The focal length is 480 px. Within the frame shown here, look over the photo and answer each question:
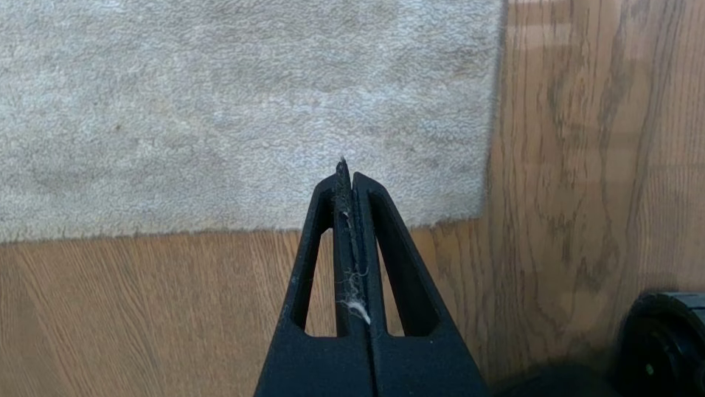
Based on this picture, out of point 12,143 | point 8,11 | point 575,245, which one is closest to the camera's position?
point 8,11

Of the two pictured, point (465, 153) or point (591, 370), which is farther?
point (591, 370)

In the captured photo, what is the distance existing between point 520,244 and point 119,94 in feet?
1.35

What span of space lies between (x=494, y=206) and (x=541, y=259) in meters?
0.08

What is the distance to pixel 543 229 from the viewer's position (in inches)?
19.56

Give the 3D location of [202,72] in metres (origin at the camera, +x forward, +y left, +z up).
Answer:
(0.413, 0.131, 0.109)

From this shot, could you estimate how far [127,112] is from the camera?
422mm

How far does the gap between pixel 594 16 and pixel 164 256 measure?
1.496ft

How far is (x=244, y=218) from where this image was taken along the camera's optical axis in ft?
1.51

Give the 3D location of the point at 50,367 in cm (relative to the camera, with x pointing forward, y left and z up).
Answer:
(54.2, 36.5, -20.5)

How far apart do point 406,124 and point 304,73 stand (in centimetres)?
9.9

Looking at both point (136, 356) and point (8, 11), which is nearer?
point (8, 11)

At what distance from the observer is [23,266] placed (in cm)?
48.9

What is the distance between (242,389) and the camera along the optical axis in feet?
1.82

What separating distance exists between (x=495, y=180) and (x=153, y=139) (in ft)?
1.07

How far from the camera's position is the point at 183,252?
1.595 feet

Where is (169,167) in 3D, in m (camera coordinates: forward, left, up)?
(0.442, 0.173, 0.029)

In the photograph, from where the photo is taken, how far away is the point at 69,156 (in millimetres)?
435

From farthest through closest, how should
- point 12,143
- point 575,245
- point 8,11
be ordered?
point 575,245 > point 12,143 > point 8,11

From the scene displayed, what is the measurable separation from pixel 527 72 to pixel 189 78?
29.6cm

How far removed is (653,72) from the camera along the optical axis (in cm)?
44.2

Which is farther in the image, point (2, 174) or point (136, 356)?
point (136, 356)

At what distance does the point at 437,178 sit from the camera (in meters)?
0.45
